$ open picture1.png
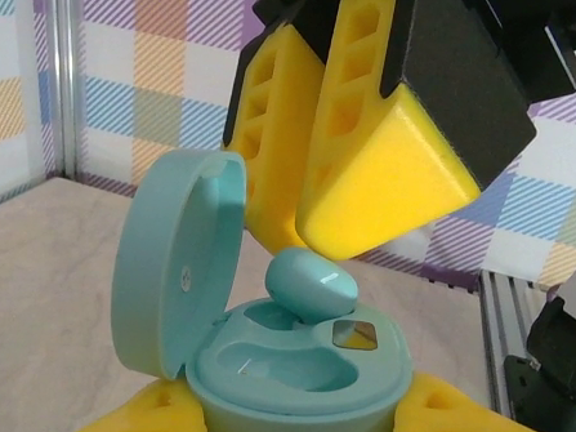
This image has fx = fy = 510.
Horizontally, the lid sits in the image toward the left.
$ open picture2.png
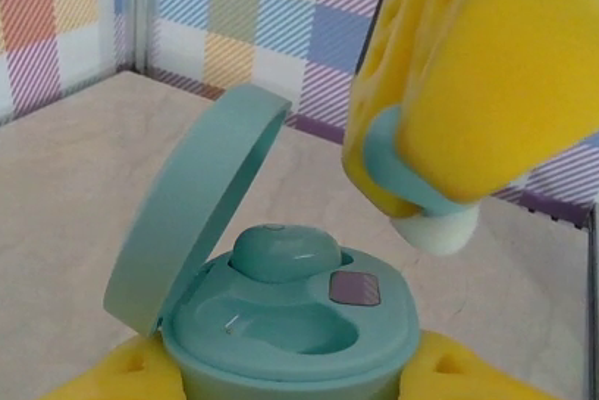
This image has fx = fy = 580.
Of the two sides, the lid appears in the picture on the left.
